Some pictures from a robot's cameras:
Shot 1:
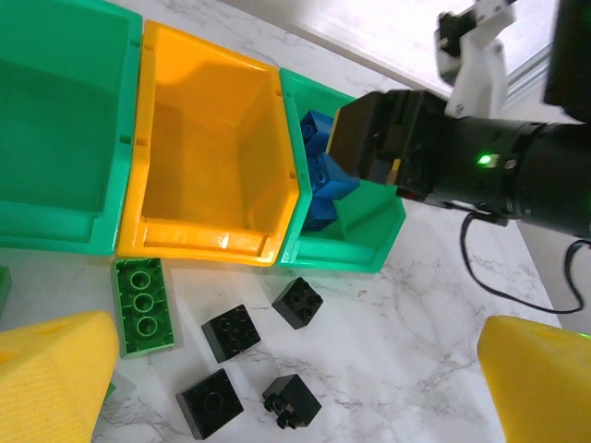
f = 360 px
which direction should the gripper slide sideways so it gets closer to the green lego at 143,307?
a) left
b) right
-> a) left
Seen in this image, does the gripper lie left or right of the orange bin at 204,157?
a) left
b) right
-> b) right
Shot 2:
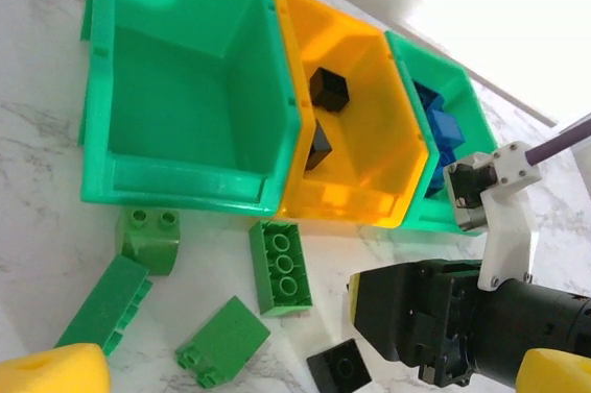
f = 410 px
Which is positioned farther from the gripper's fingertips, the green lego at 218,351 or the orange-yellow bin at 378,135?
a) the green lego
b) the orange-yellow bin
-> b) the orange-yellow bin
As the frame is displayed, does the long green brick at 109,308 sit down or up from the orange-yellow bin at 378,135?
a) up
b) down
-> b) down
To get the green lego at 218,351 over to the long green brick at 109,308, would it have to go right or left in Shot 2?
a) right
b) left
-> b) left
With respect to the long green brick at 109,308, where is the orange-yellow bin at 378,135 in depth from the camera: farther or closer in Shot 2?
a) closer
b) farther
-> b) farther
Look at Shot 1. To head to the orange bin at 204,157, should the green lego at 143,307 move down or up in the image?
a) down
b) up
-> b) up
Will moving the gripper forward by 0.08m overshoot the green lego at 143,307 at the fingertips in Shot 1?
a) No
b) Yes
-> a) No
